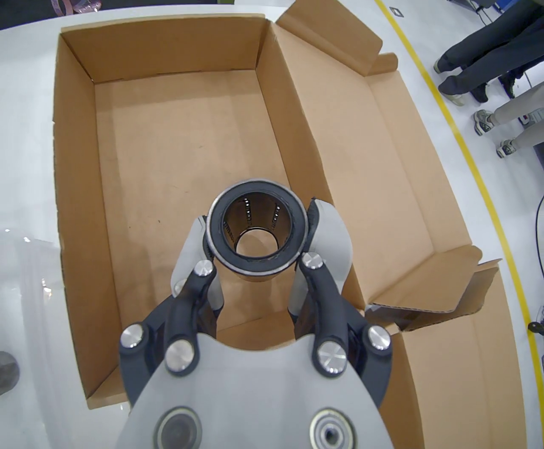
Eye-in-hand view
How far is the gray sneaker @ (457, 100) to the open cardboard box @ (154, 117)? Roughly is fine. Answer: Looks like 1.99 m.
